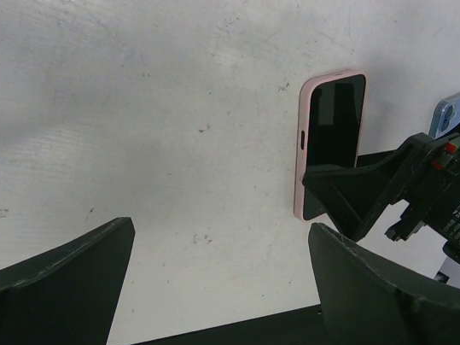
(1) For alignment with the blue phone, would you move the gripper left or right?
Solution: The answer is right.
(2) The phone case at (x=315, y=81), left or right of the fingertips, and how much?
Solution: Close to 7.5 cm right.
(3) How far in the gripper's pointing direction does the phone case at (x=315, y=81) lie beyond the fingertips?
Solution: About 17.5 cm, forward only.
(4) would 41 cm of forward travel leave the gripper short of the blue phone
Return a boolean.
Solution: false
